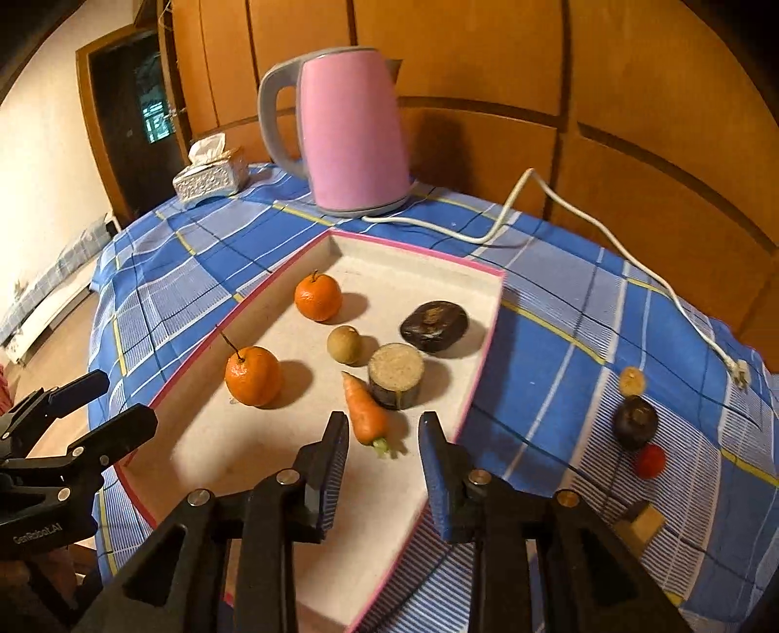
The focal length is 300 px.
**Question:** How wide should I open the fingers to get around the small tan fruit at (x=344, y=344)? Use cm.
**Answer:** 2.5 cm

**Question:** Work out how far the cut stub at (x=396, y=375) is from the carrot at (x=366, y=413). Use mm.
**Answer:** 29 mm

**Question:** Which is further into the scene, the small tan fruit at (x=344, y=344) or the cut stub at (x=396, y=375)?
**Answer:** the small tan fruit

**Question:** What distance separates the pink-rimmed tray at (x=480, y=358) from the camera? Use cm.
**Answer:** 19.1 cm

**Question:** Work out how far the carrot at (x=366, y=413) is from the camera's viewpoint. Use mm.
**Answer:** 171 mm

